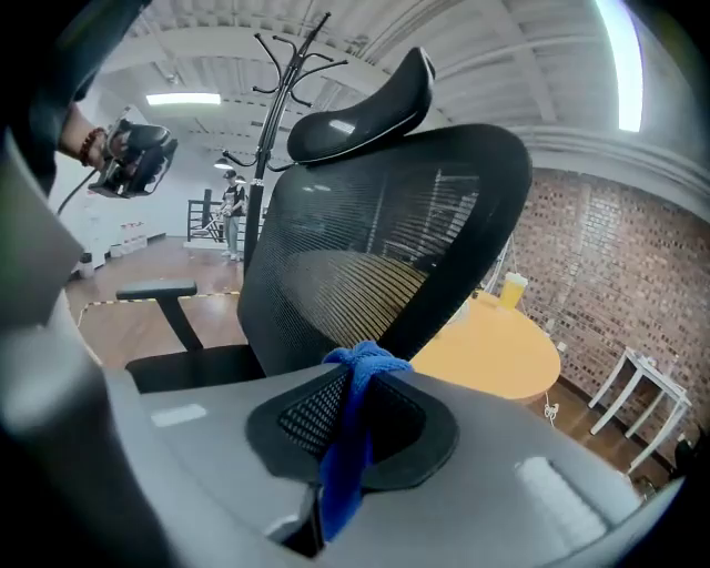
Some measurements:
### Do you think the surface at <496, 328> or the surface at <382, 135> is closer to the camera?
surface at <382, 135>

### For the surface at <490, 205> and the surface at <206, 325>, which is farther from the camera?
surface at <206, 325>

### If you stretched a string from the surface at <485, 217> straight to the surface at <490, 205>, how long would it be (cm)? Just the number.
1.6

